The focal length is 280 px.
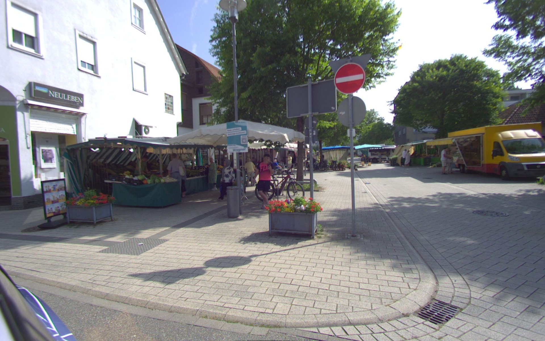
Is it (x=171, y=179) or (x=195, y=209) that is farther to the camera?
(x=171, y=179)

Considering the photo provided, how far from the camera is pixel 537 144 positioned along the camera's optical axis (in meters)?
14.4

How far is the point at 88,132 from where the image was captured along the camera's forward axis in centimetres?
1211

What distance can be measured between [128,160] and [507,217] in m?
14.1

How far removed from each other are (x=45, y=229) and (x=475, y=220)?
1025cm

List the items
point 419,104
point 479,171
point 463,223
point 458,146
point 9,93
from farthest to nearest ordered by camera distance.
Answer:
1. point 419,104
2. point 458,146
3. point 479,171
4. point 9,93
5. point 463,223

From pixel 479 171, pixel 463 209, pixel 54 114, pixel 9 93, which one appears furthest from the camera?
pixel 479 171

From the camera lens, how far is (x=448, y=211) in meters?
7.68

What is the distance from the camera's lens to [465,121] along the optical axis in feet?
78.0

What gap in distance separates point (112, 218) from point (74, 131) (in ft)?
19.9

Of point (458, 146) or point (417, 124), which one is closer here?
point (458, 146)

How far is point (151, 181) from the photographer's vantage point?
914 cm

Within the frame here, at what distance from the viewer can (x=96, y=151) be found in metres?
11.4

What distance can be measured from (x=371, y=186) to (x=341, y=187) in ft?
5.40

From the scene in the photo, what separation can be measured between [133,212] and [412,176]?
16.8 metres

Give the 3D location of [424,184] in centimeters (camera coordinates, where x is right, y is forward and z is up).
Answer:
(769, 1391, -73)

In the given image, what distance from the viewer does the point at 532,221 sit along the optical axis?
6.14m

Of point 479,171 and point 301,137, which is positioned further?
point 479,171

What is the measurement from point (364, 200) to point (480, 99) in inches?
771

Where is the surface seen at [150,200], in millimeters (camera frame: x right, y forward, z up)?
(-3794, 9099, -969)

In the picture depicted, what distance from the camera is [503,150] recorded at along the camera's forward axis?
13923mm

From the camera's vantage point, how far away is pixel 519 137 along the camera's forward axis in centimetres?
1408

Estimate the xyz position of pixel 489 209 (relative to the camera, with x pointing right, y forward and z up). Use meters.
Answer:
(5.90, 7.55, -1.04)
